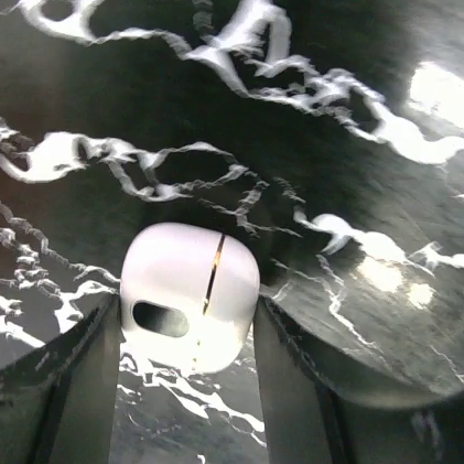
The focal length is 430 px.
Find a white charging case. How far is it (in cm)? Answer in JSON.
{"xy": [191, 279], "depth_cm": 13.1}
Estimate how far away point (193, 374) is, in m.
0.190
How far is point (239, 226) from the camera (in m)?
0.147
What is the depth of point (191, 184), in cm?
14.4
